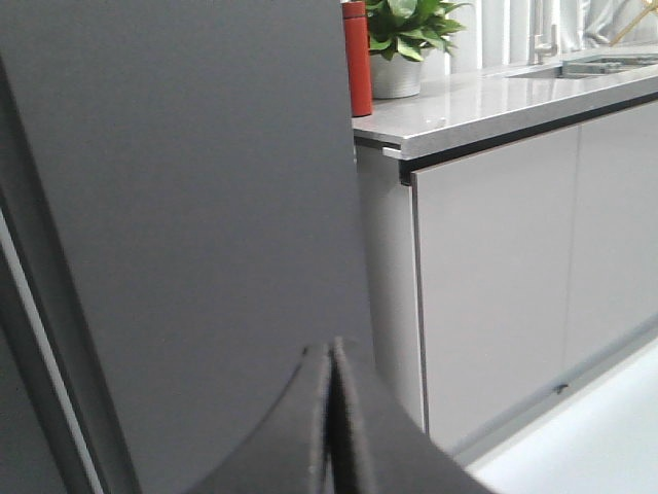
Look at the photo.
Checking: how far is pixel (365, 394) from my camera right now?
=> 8.9 centimeters
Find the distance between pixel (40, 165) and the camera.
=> 56.8 centimeters
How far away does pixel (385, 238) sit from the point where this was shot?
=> 106.6 centimeters
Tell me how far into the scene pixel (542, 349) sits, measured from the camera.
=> 138.6 centimeters
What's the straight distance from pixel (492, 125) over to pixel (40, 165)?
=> 79.1 centimeters
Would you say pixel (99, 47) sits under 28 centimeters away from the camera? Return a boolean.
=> False
